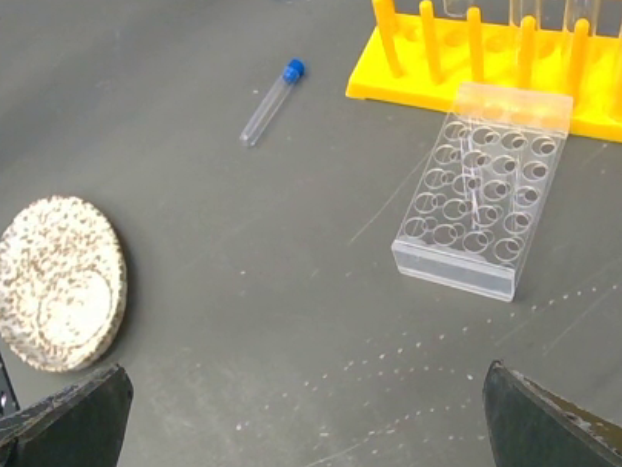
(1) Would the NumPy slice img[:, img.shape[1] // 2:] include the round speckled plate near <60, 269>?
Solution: no
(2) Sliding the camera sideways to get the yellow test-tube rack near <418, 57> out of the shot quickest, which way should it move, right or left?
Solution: left
